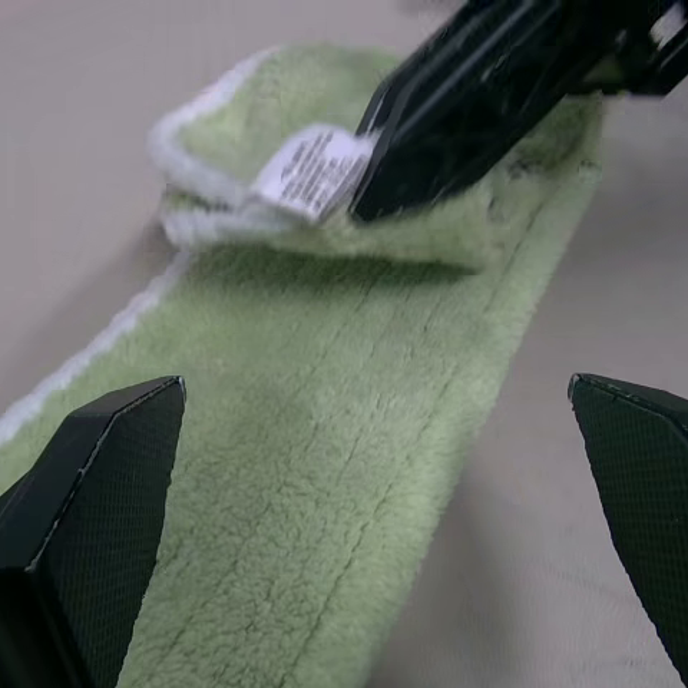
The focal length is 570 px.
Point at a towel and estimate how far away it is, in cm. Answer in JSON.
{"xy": [344, 379], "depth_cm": 15.6}
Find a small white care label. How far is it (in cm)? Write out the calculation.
Pixel: (318, 165)
Endpoints: (289, 210), (338, 126)
Apparent size = sqrt((338 - 289)**2 + (210 - 126)**2) = 97 px
Actual size ~ 2.5 cm
Depth = focal length * actual size / apparent size = 570 * 2.5 / 97 = 14.7 cm
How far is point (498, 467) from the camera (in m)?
0.140
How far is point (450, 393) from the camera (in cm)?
15.3
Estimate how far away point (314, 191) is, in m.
0.140
